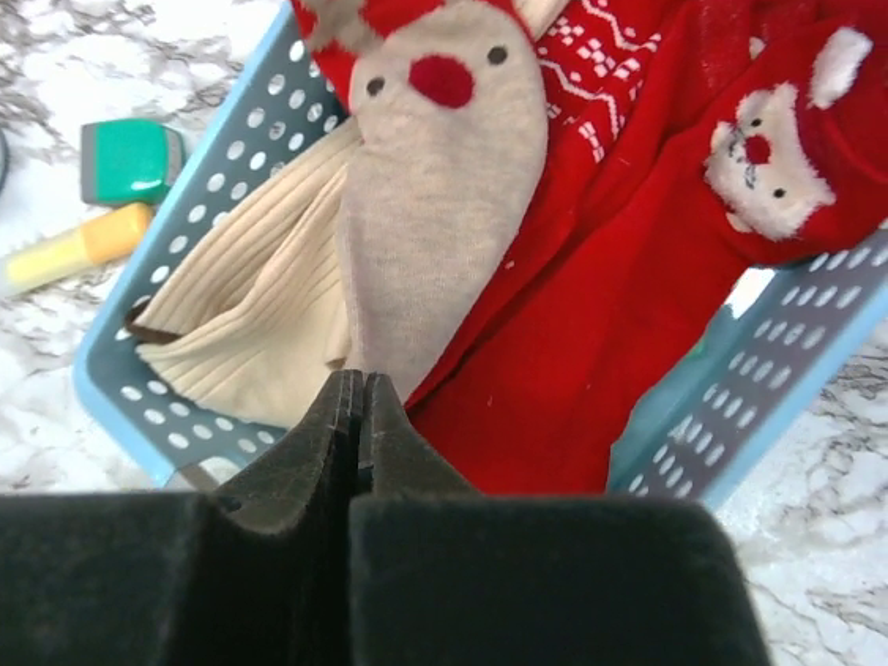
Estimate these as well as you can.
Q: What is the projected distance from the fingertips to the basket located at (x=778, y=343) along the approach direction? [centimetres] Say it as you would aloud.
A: four centimetres
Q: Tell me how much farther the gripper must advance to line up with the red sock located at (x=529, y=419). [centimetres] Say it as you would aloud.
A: three centimetres
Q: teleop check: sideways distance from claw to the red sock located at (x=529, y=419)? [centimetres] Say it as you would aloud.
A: five centimetres to the right
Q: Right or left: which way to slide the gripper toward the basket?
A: right
